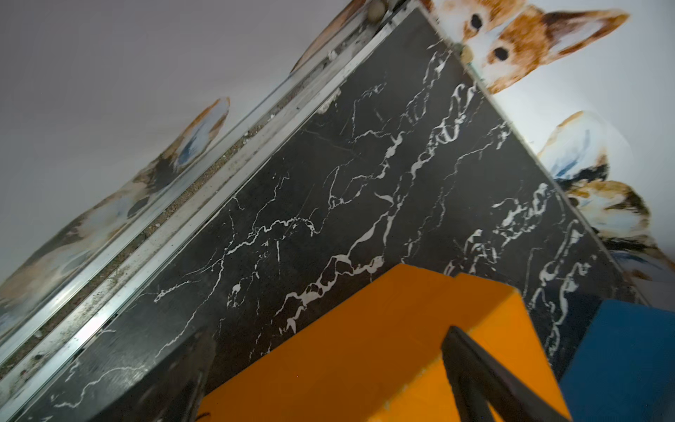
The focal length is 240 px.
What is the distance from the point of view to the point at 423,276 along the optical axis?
194 millimetres

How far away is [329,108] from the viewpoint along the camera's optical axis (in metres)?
0.23

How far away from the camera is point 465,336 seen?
3.35 inches

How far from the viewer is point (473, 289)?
0.15m

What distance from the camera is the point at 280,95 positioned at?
0.880ft

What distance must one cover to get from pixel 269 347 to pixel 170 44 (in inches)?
8.28

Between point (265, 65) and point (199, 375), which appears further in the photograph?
point (265, 65)

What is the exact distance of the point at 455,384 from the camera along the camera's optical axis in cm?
8.7

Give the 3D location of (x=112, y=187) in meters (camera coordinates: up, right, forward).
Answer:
(0.012, -0.147, 0.159)

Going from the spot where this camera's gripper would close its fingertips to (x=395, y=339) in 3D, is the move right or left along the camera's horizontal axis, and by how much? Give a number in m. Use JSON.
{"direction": "right", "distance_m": 0.038}

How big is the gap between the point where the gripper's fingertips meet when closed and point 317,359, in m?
0.08

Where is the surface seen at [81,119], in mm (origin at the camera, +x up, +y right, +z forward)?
(37, -114, 107)

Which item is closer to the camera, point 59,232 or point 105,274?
point 59,232

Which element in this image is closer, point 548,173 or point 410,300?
point 410,300

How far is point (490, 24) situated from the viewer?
0.28m

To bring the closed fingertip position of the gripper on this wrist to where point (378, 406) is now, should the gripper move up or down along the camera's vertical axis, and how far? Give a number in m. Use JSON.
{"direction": "down", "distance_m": 0.033}

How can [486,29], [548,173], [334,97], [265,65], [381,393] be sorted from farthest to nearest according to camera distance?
[548,173], [486,29], [334,97], [265,65], [381,393]

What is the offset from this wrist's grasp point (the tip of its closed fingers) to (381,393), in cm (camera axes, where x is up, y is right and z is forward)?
(-3.1, 2.4, 1.4)

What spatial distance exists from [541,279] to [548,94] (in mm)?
216

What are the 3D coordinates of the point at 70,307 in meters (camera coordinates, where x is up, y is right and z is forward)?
(-0.083, -0.229, 0.207)

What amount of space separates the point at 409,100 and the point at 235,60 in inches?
7.11

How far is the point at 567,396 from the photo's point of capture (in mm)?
277

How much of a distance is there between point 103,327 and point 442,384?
0.23 m

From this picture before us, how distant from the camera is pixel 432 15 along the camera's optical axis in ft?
0.99

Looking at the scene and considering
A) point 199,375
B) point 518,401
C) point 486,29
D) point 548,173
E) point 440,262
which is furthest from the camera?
point 548,173

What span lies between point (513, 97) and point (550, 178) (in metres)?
0.12

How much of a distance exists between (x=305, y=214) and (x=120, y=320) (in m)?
0.16
